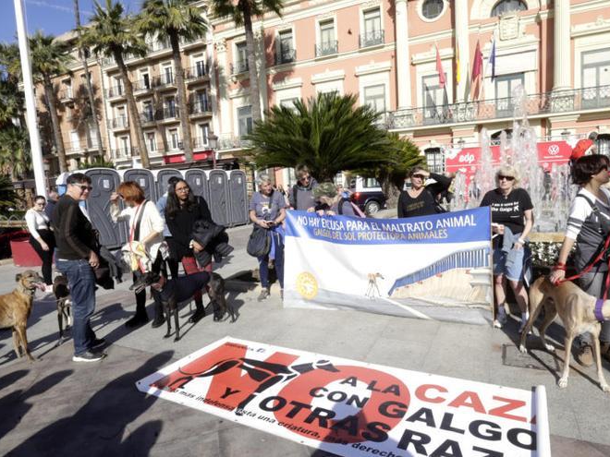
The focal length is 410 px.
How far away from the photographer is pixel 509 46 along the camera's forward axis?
67.4ft

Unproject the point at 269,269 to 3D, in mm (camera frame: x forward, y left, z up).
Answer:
(6560, 558, -653)

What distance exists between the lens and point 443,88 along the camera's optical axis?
73.0ft

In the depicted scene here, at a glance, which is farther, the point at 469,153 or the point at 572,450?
the point at 469,153

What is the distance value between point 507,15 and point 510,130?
5.89 m

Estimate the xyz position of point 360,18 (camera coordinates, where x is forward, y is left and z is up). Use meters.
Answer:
(24.08, -3.38, 12.60)

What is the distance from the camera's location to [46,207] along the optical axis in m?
8.17

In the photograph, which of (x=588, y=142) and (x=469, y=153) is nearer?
(x=588, y=142)

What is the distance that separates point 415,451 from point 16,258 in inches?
433

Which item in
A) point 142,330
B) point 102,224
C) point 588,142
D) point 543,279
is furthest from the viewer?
point 102,224

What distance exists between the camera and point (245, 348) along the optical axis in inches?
161

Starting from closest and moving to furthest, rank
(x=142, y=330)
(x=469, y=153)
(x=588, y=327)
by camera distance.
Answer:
(x=588, y=327) → (x=142, y=330) → (x=469, y=153)

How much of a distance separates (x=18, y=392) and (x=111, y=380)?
2.45 feet

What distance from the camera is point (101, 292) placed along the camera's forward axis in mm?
6986

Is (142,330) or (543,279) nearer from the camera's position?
(543,279)

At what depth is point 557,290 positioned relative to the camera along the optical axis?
3.25 m

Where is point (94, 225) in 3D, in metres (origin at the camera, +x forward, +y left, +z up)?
(11.01, 5.49, 0.07)

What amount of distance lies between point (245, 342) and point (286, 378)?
983 mm

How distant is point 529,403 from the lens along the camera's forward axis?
2780 mm

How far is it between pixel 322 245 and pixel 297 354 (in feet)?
5.15

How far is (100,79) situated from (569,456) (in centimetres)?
4294

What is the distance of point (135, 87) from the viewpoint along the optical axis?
35.9 metres

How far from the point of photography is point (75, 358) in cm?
419
